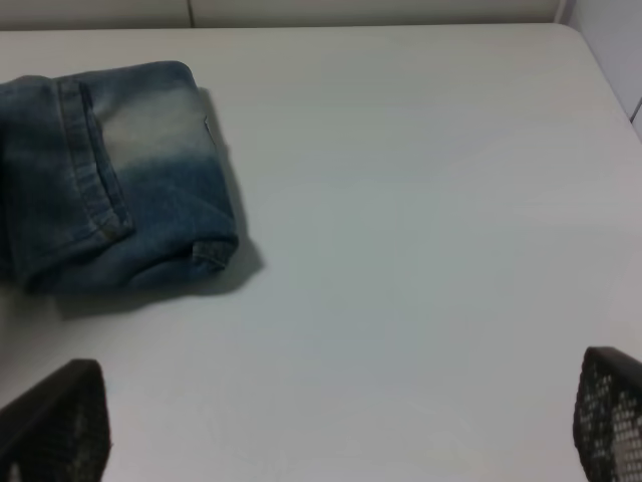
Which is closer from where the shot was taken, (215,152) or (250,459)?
(250,459)

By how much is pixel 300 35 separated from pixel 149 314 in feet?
1.217

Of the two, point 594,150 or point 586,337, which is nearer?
point 586,337

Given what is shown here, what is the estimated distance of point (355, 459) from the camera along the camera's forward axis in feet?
1.217

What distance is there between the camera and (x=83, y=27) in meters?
0.713

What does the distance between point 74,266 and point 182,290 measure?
7.4 centimetres

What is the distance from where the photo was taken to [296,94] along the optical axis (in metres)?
0.597

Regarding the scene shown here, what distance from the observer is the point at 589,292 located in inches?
17.84

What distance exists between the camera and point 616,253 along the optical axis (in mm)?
478

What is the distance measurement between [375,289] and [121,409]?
19.0 cm

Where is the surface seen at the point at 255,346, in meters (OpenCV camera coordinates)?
(-0.047, 0.072, 0.419)

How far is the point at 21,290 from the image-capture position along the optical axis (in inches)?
17.50

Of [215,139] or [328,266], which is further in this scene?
[215,139]

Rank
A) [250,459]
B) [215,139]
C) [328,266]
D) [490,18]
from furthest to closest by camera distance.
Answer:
[490,18], [215,139], [328,266], [250,459]

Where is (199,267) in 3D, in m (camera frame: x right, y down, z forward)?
(-0.089, 0.019, 0.439)

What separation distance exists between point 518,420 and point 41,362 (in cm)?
31.2

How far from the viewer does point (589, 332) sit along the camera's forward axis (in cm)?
43.1

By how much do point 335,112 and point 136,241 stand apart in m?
0.240

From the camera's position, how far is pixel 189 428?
15.06 inches

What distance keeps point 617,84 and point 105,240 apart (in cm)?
51.2

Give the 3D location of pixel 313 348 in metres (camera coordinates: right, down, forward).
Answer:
(-0.007, 0.074, 0.419)

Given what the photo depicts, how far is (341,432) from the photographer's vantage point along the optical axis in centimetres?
38.2

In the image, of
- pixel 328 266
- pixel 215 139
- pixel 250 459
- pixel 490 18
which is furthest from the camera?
pixel 490 18
